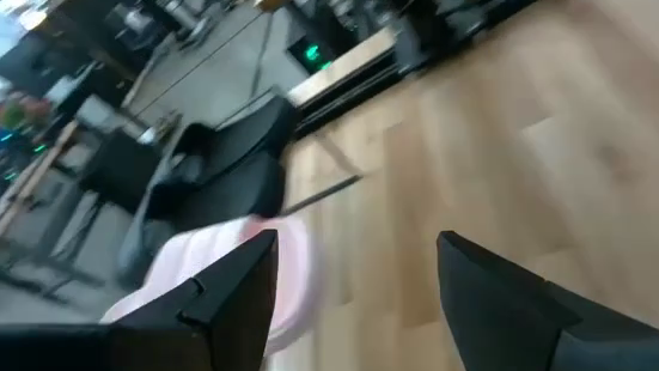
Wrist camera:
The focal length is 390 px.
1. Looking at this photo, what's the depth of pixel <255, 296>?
0.08 m
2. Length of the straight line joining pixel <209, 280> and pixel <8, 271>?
3.99 m
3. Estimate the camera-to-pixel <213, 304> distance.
0.07 m
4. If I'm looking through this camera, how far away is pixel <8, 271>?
3.07 m
